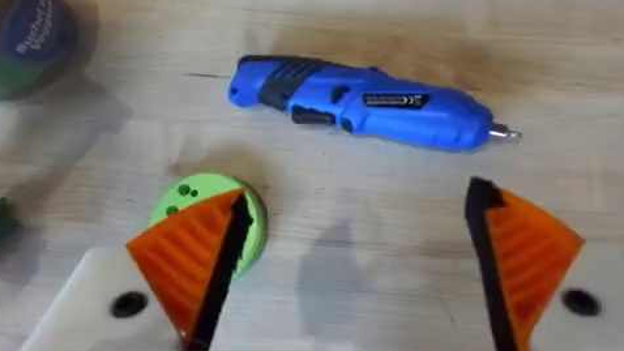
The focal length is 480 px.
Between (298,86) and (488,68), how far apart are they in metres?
0.163

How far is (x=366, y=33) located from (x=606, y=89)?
0.674 ft

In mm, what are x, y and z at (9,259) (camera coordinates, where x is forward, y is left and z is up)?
(421, 256, -71)

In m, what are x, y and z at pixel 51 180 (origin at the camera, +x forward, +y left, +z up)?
(0.432, 0.227, -0.005)

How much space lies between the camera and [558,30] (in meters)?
0.395

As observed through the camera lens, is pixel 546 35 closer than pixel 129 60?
Yes

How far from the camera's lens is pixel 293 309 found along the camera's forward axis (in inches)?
14.83

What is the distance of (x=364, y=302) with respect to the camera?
370 millimetres

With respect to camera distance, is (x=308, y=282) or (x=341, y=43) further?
(x=341, y=43)

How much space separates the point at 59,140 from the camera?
440 mm

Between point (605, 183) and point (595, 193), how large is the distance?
0.037ft

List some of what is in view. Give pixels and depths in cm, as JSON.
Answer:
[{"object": "screwdriver", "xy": [362, 103], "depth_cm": 36.1}]

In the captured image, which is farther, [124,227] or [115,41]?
[115,41]

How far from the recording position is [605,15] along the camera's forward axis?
0.391 metres

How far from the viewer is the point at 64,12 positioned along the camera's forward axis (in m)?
0.437

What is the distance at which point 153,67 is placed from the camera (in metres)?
0.443

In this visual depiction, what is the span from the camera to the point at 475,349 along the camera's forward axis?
35.0cm

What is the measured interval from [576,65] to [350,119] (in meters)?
0.198
